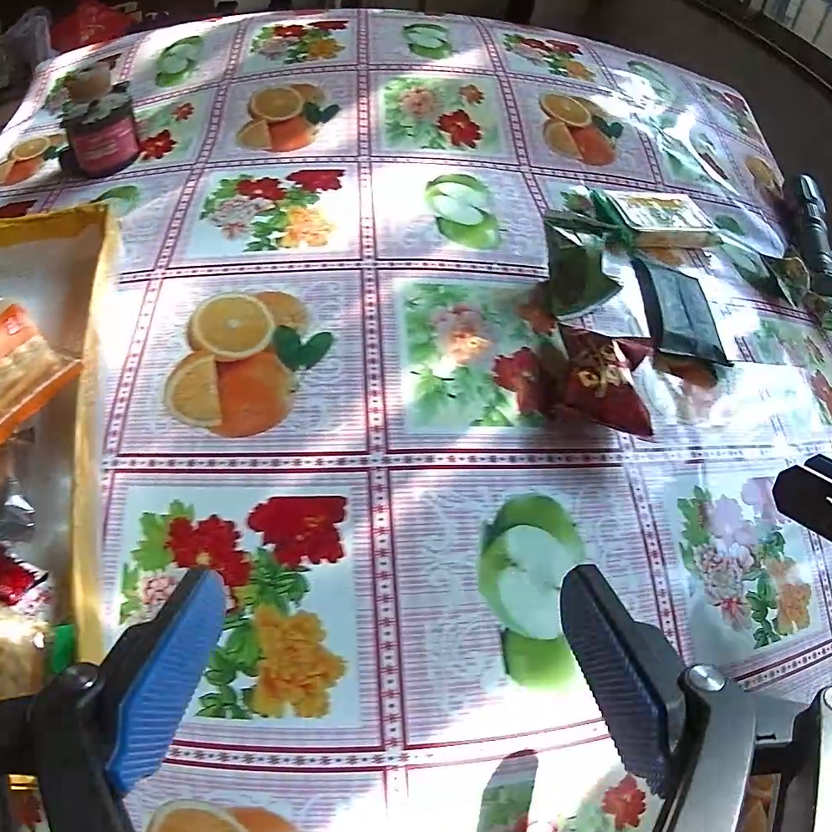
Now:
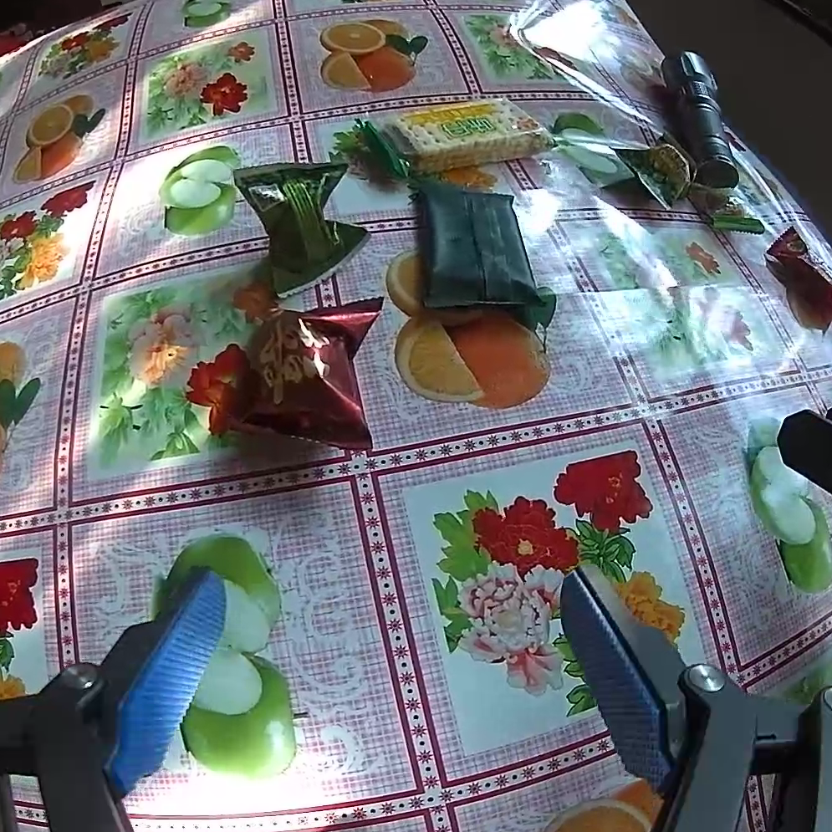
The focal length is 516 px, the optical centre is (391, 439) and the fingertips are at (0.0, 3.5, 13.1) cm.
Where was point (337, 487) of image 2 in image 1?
[615, 469]
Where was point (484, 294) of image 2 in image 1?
[695, 350]
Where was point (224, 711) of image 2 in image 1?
[541, 637]
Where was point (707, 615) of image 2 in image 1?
[823, 594]
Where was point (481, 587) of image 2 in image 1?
[706, 552]
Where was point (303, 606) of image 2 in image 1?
[600, 554]
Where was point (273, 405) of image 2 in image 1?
[593, 398]
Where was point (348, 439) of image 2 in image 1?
[639, 434]
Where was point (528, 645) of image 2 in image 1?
[732, 595]
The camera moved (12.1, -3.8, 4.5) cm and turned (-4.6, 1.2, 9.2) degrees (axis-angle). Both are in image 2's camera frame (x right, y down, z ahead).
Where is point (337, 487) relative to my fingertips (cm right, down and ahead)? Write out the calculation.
In image 1: (615, 469)
Lens distortion: too large to triangulate
Estimated depth ≈ 18.5 cm
Right of the camera = (x - centre x) · depth / focal length = (337 - 391) · 18.5 / 516 = -1.9 cm
Down from the camera = (y - centre y) · depth / focal length = (487 - 439) · 18.5 / 516 = 1.7 cm
From the fingertips = (right, down, depth) - fingertips = (-1.9, 1.7, 18.5) - (0.0, 3.5, 13.1) = (-1.9, -1.8, 5.4) cm
Would closing now pinch that exact spot? no
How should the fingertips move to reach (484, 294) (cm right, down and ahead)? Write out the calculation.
In image 1: (695, 350)
Lens distortion: too large to triangulate
Estimated depth ≈ 21.4 cm
Right of the camera ≈ 4.0 cm
Down from the camera ≈ -6.3 cm
From the fingertips = (right, down, depth) - fingertips = (4.0, -6.3, 21.4) - (0.0, 3.5, 13.1) = (4.0, -9.8, 8.3) cm
Would closing now pinch that exact spot? no
